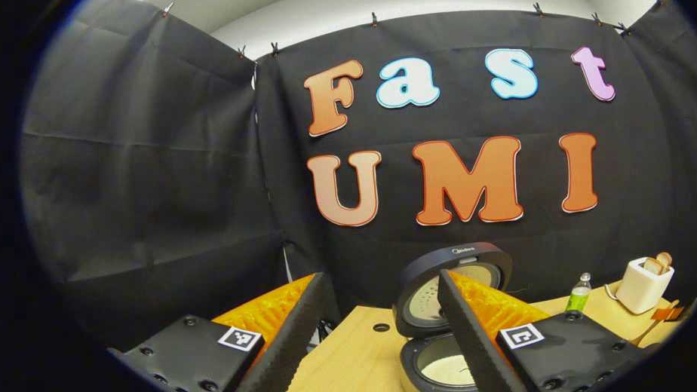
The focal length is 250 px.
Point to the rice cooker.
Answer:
(431,388)

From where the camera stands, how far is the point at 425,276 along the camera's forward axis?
1.102 ft

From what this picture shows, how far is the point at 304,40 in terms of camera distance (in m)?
0.956

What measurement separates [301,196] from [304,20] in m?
1.060

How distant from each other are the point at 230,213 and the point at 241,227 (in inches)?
3.22

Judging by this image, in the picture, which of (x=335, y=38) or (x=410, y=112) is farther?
(x=335, y=38)

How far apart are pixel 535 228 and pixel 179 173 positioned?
119.5 cm

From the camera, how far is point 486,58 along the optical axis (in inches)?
24.34

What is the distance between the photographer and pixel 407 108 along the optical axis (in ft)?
2.529

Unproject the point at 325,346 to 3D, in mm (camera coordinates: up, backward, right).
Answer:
(-536, -615, -88)

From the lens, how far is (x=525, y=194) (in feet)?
2.046

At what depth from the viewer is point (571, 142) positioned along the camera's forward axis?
1.722ft

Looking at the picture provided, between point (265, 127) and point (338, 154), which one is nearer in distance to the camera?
point (338, 154)

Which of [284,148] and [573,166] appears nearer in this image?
[573,166]

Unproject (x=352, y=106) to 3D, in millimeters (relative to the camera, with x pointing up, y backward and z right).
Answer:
(385, -862, 10)

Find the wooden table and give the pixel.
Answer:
[354,372]

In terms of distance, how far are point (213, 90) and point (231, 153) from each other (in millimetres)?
321

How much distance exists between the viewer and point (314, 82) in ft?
3.044

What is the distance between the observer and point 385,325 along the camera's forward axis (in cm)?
73.0
